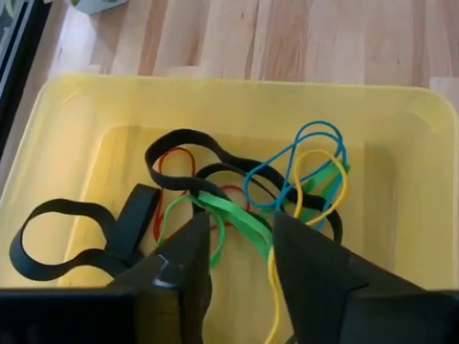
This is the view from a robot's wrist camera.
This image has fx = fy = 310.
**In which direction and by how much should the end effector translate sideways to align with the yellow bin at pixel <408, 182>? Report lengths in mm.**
116 right

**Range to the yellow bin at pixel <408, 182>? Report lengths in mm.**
205

